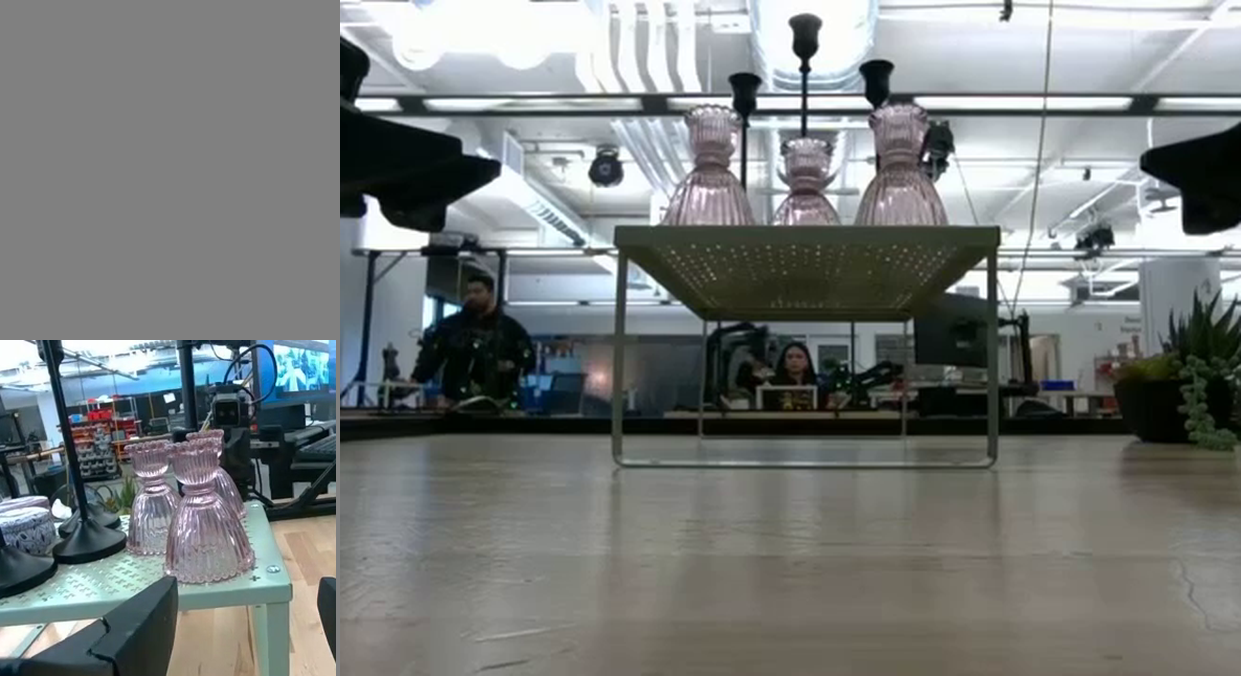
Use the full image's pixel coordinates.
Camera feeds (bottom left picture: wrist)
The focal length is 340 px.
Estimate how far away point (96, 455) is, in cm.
357.3
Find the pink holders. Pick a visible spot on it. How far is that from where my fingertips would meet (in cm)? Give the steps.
Where the fingertips would meet: pixel (250, 591), depth ≈ 11.0 cm
Pink holders: pixel (207, 518), depth ≈ 24.8 cm
Ahead = object depth − fingertip depth = 24.8 − 11.0 = 13.8 cm
Right of the fingertips ≈ -1.8 cm
Down from the fingertips ≈ -2.9 cm
Total distance = √(ahead² + right² + down²) = √(13.8² + (-1.8)² + (-2.9)²) = 14.2 cm
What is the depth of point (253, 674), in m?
0.30
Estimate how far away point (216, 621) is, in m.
0.38
